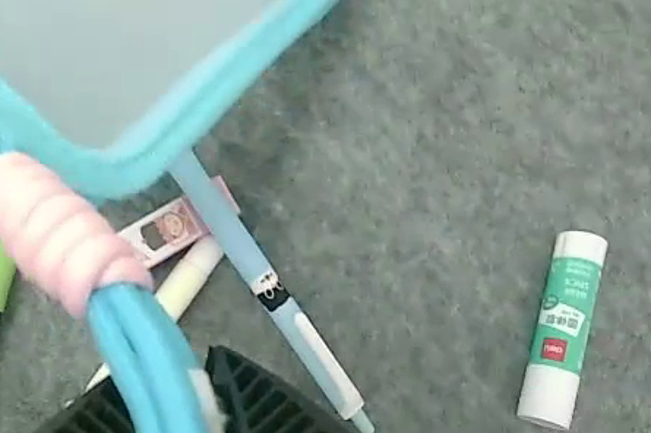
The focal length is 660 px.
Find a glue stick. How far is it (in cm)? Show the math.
Location: (558, 345)
Edges: (542, 424), (585, 233)
Apparent span = sqrt((585 - 542)^2 + (424 - 233)^2) = 196 px
Real span ≈ 8.2 cm
Distance from the camera = focal length * real span / apparent span = 660 * 8.2 / 196 = 27.6 cm
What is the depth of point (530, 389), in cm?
26.4
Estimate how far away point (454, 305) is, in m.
0.271
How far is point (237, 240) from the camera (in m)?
0.244
